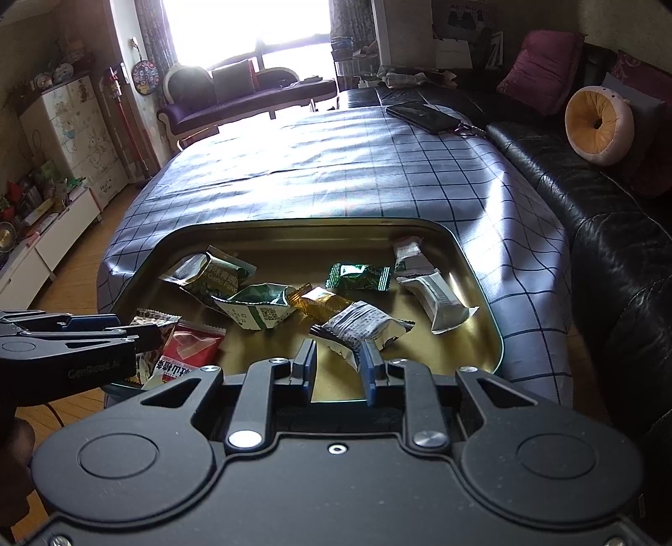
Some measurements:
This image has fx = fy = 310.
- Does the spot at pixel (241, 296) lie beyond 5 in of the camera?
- Yes
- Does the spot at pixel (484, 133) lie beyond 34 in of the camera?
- No
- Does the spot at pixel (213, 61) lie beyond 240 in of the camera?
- No
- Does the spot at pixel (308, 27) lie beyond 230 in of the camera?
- No
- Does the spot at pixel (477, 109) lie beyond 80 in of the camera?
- No
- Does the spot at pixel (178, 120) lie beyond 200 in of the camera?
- No
